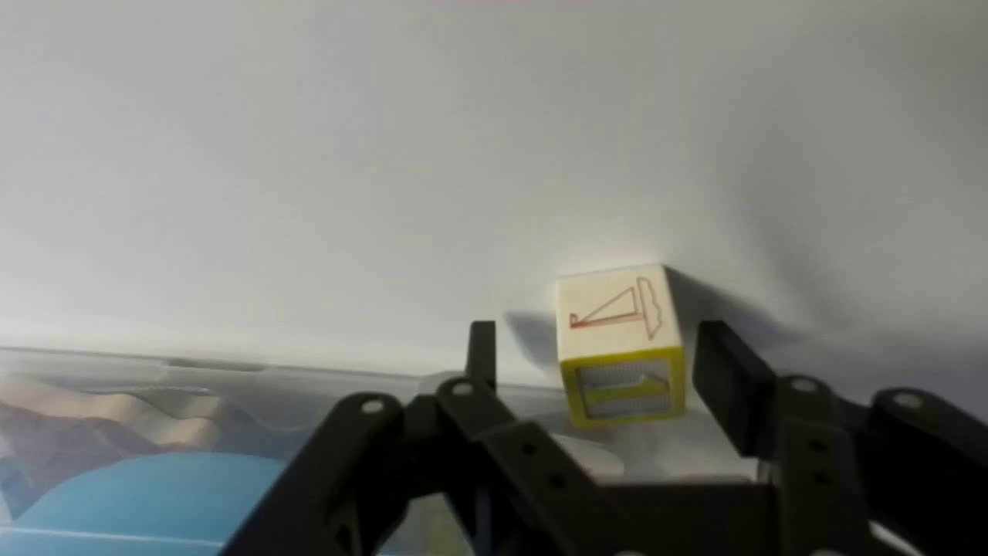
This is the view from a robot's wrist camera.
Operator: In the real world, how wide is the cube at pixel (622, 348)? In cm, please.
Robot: 3.1cm, roughly.
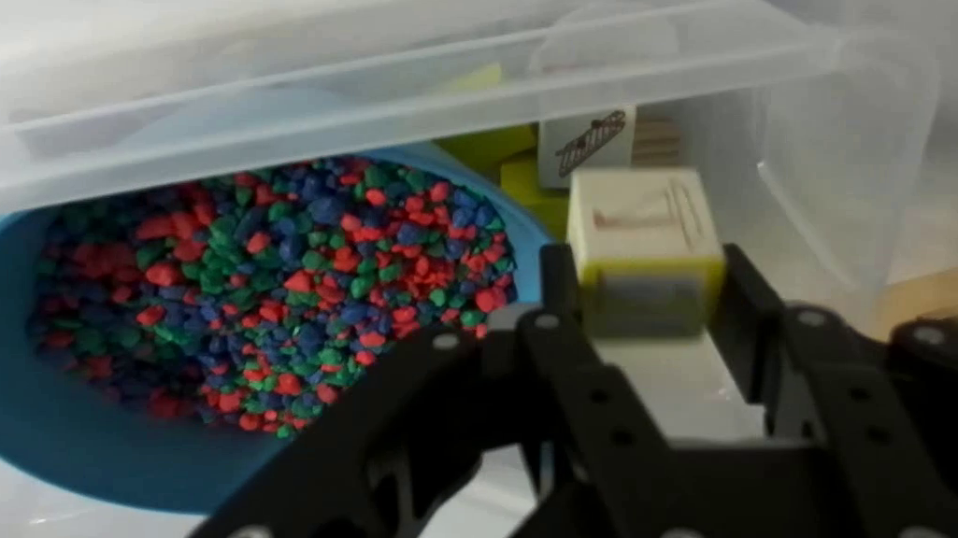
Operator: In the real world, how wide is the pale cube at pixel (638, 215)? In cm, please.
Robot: 3.3cm, roughly.
